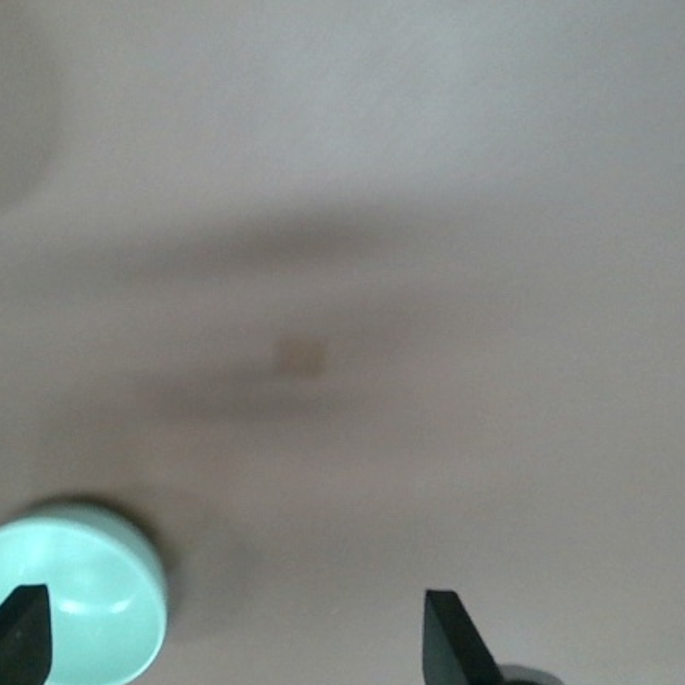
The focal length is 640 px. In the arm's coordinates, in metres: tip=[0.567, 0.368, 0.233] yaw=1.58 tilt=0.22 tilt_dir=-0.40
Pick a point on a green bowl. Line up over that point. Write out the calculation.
Green bowl: at (95, 562)
Where the gripper would land: (296, 348)
Offset right in the image ~ -0.137 m
Offset up in the image ~ -0.152 m
Image right, in the arm's axes = (cos(yaw), sin(yaw)) = (cos(1.58), sin(1.58)) = (-0.009, 1.000)
Image up, in the arm's axes = (-sin(yaw), cos(yaw)) = (-1.000, -0.009)
Move = offset right * image right + offset up * image up = -0.137 * (-0.009, 1.000) + (-0.152) * (-1.000, -0.009) = (0.153, -0.136) m
Goal = tip + move = (0.567, 0.368) + (0.153, -0.136) = (0.720, 0.232) m
Distance to move = sqrt(0.153**2 + (-0.136)**2) = 0.205 m
Lined up before the move (within 0.02 m)? 0.205 >= 0.02, so no
